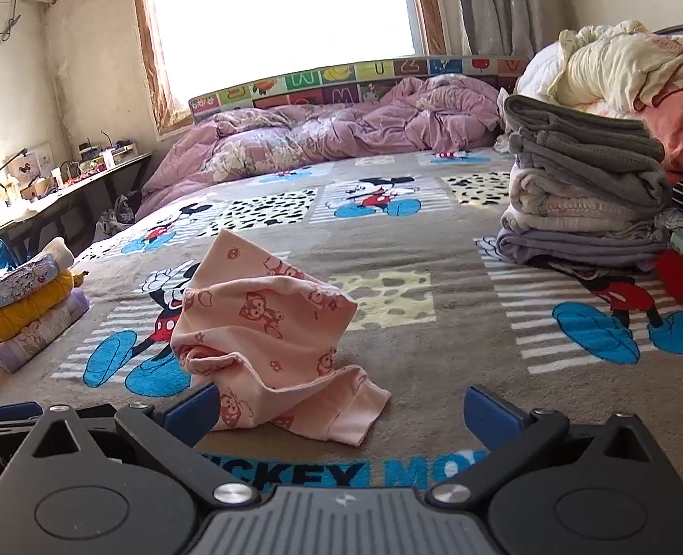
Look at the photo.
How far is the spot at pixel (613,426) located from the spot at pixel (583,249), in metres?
0.473 m
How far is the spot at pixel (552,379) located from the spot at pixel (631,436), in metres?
0.269 m
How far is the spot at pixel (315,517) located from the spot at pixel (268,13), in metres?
2.121 m
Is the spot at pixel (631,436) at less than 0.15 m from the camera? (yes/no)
yes
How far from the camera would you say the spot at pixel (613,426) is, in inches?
2.6 in
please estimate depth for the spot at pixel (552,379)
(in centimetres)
29.4 cm
